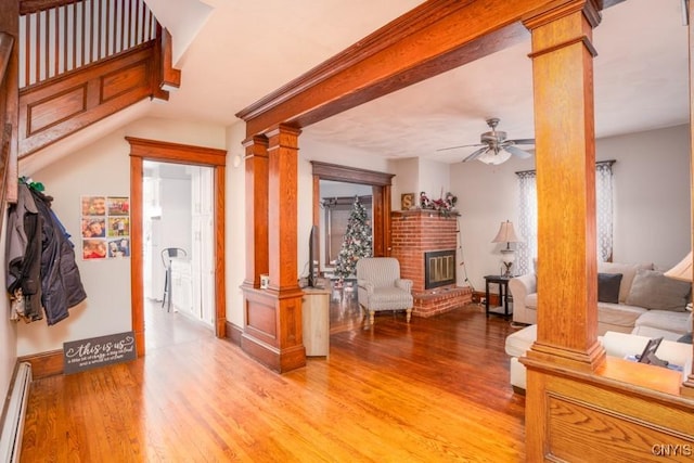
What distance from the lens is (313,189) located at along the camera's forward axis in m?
4.80

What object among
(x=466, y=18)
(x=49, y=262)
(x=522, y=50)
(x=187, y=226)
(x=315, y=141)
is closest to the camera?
(x=466, y=18)

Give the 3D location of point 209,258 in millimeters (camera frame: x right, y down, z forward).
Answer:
(-1782, 352, 4543)

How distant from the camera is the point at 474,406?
261 cm

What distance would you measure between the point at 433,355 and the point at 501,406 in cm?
112

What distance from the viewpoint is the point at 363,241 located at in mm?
7516

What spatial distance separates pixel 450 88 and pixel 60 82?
3.03m

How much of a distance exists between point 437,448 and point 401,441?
0.71 feet

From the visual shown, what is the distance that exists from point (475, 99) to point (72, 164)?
3860 mm

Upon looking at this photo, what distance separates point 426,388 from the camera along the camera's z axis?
114 inches

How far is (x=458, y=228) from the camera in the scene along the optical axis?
6.45 metres

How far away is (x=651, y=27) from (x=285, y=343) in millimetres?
3567

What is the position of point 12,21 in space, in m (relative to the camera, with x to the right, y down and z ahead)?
(-1.94, -1.22, 2.03)

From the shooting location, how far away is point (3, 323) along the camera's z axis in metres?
2.30

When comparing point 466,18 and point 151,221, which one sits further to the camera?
point 151,221

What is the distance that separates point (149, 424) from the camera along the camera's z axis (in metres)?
2.37

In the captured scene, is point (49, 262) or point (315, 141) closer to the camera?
point (49, 262)

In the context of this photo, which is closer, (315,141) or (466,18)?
(466,18)

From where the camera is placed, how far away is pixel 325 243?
329 inches

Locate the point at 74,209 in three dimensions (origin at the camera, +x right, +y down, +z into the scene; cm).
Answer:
(-258, -21, 331)

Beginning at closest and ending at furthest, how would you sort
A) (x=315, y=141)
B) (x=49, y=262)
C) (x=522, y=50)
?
(x=522, y=50), (x=49, y=262), (x=315, y=141)

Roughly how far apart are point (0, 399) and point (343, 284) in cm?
585

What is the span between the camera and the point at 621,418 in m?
1.38
